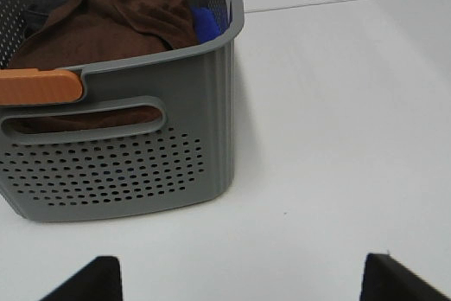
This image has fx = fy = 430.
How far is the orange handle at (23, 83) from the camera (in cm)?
28.7
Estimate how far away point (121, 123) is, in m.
0.342
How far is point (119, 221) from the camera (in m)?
0.434
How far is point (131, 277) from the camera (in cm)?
39.3
